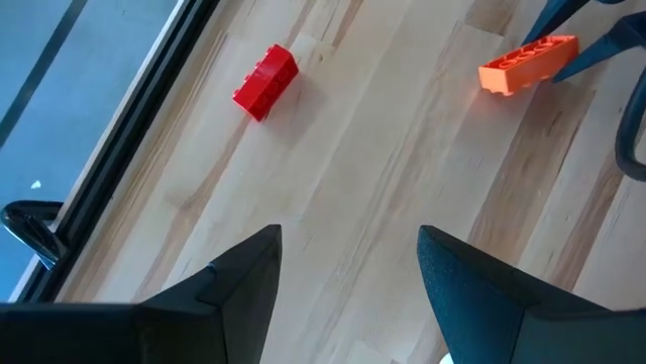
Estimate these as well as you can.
Prompt: When pixel columns are numbered from the right, which object has the smaller column index, the red block at (x=275, y=72) or the orange block at (x=532, y=64)?
Response: The orange block

Prompt: False or true: from the camera, it is false that the red block at (x=275, y=72) is right of the orange block at (x=532, y=64)?
Response: True

